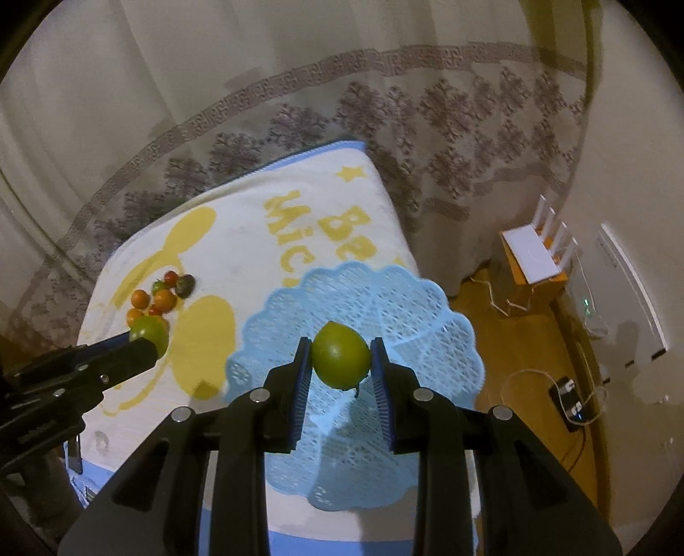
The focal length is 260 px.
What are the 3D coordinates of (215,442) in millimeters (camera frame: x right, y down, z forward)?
(-37, 49, 61)

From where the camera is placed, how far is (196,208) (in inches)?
21.03

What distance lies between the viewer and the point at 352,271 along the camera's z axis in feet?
0.82

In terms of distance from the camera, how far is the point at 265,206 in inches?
16.81

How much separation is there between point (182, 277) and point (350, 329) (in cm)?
37.4

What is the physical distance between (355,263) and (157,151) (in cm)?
58.0

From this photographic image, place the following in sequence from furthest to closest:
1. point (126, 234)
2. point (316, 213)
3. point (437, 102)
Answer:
1. point (126, 234)
2. point (437, 102)
3. point (316, 213)

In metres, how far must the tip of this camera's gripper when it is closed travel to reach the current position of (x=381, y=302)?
0.13

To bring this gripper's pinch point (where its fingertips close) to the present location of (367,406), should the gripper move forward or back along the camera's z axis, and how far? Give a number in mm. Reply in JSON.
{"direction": "forward", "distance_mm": 91}

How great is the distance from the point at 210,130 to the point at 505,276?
1.00m

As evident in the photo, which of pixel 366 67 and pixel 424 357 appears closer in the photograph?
pixel 424 357

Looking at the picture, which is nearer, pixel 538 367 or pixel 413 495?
pixel 413 495

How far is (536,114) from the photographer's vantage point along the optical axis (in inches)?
18.49

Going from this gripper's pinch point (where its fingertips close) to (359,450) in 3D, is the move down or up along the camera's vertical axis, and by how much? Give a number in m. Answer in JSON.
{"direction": "down", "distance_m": 0.115}

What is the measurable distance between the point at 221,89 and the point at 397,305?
0.54m

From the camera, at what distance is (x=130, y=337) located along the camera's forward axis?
0.398 feet

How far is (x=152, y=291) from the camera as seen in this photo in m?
0.38

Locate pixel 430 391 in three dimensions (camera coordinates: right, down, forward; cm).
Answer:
(3.1, 3.8, 7.8)

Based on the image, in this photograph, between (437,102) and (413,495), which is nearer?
(413,495)

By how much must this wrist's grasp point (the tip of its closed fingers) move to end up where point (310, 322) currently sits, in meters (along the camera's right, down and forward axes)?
(-0.031, 0.007, 0.135)

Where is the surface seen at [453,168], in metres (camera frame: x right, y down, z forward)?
(0.262, -0.255, 0.523)

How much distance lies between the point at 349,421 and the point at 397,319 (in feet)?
0.35

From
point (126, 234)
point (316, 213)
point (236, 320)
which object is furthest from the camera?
point (126, 234)

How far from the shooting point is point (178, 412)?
63 mm

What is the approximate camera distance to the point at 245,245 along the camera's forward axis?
0.40 meters

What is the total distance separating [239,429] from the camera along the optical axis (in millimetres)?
61

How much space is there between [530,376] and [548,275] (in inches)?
14.88
